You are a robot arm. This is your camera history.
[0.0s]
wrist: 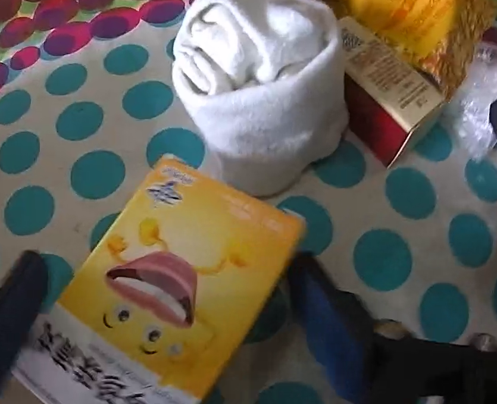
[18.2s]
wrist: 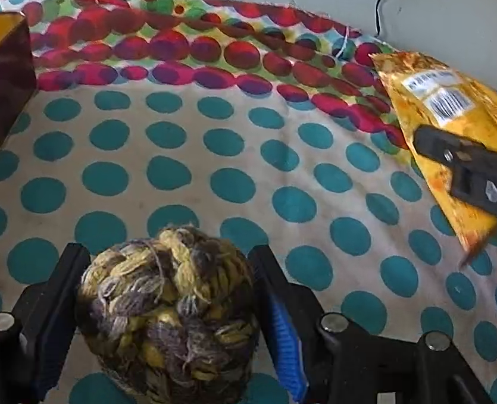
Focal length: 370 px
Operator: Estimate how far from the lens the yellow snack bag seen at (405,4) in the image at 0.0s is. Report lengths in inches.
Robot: around 5.6 inches
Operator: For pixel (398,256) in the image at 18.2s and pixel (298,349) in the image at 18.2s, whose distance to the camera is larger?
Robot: pixel (398,256) in the image at 18.2s
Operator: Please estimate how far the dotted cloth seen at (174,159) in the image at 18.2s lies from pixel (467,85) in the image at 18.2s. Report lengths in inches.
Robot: around 7.3 inches
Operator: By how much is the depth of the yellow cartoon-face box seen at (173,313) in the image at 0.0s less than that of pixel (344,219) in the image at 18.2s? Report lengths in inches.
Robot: 4.0 inches
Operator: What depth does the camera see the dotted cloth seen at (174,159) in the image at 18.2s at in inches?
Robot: around 7.8 inches
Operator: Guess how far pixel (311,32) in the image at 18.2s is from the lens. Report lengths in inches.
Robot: around 11.9 inches
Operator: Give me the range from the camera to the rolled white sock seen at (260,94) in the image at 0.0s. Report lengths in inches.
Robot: around 4.0 inches
